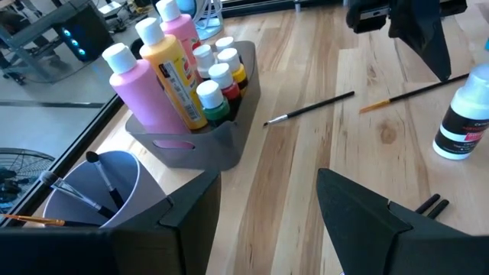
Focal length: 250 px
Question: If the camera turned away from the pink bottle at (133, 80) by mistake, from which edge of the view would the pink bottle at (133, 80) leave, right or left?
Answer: Left

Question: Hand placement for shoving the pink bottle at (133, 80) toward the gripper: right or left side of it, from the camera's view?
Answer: Left

